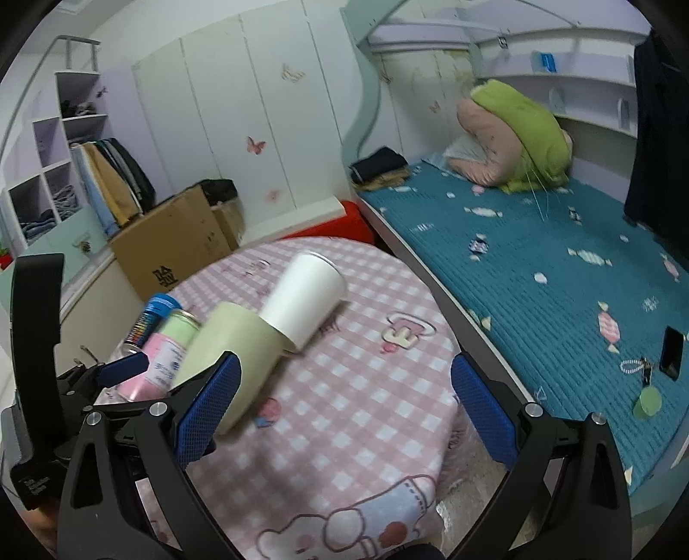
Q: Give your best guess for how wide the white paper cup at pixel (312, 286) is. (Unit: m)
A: 0.061m
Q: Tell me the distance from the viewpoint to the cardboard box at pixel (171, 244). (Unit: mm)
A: 933mm
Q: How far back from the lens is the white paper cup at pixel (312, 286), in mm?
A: 260mm
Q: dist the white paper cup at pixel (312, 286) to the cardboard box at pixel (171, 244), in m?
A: 0.976m
